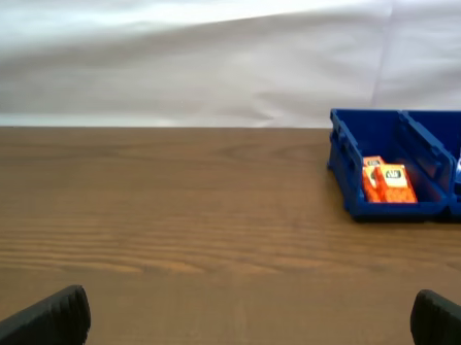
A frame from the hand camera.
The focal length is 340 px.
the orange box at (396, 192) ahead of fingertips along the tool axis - 10.9 in
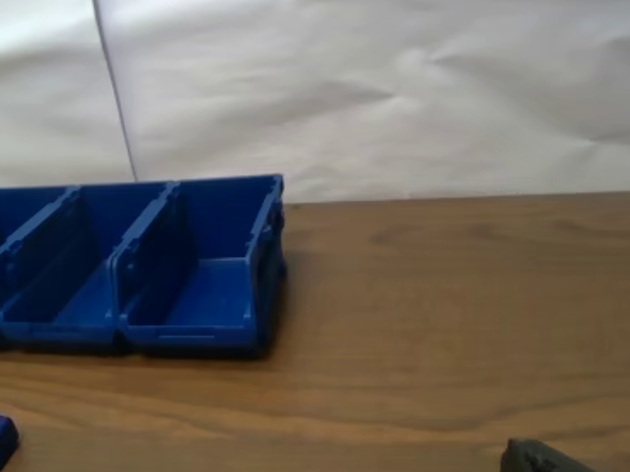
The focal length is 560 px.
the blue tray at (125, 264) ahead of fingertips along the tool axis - 10.7 in
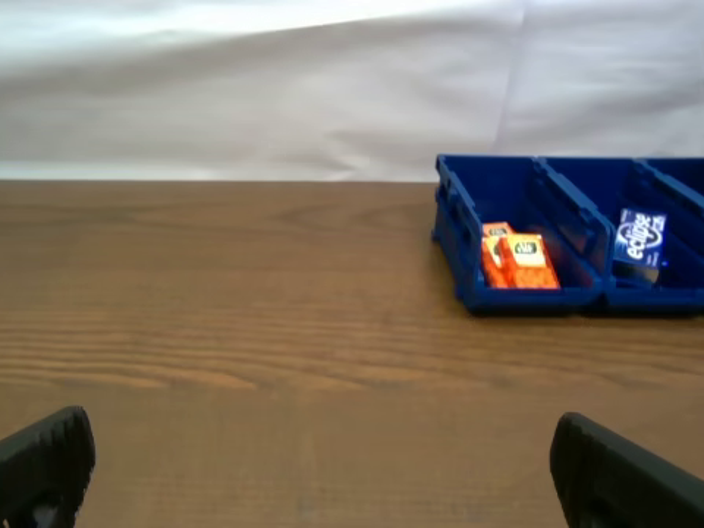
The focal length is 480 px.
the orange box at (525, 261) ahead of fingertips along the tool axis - 11.2 in
